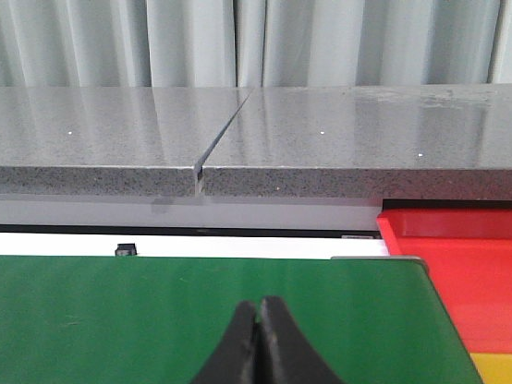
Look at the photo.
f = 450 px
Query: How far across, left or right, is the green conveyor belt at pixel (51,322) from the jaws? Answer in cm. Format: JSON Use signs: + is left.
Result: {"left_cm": 14.5}
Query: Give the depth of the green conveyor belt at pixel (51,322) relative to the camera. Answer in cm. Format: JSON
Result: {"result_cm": 31.5}
